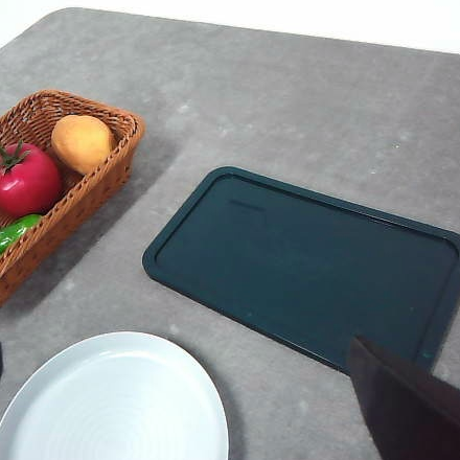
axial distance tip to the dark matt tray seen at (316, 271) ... 28 centimetres
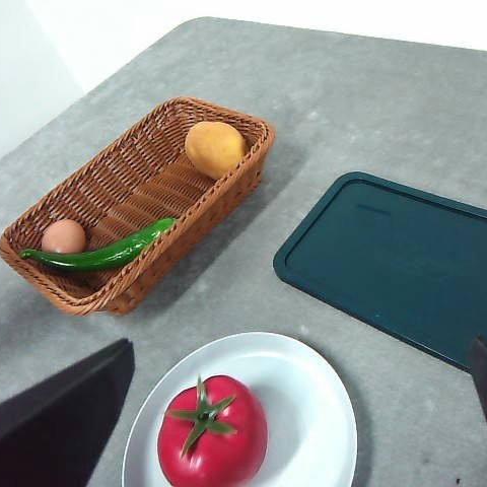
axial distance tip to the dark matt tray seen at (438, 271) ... 28 centimetres
